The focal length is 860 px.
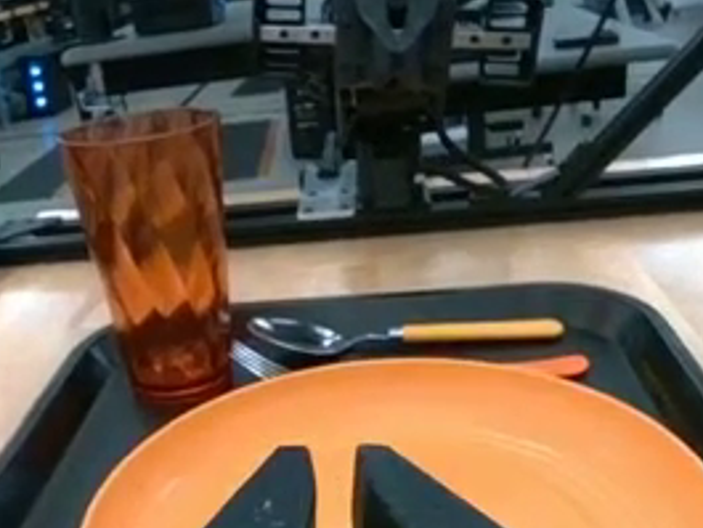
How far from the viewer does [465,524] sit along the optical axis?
82 millimetres

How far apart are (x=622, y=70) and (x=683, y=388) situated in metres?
0.81

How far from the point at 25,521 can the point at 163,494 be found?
80 millimetres

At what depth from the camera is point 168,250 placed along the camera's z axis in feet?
1.50

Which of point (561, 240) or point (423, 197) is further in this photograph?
point (423, 197)

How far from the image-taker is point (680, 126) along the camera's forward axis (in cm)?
425.0

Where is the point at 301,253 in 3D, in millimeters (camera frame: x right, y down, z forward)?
(-44, -8, 728)

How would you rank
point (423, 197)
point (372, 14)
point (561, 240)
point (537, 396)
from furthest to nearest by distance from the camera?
point (423, 197)
point (561, 240)
point (372, 14)
point (537, 396)

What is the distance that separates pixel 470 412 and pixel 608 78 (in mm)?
845

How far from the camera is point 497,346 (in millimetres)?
531

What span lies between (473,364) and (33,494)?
23.0cm

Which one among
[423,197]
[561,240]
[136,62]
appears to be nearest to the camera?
[561,240]

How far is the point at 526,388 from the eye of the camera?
1.376ft

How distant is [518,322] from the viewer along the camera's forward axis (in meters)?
0.54

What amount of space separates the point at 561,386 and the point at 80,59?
0.93 meters

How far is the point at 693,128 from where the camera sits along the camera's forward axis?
4.16 meters

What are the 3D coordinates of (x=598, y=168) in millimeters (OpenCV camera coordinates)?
(200, -76, 739)

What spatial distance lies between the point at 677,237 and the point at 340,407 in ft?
1.21

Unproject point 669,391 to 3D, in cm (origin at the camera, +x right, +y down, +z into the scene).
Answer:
(16.1, 6.6, 45.2)

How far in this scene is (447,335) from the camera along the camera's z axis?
53.3cm

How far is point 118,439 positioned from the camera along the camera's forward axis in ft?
1.51

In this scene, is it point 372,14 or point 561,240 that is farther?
point 561,240
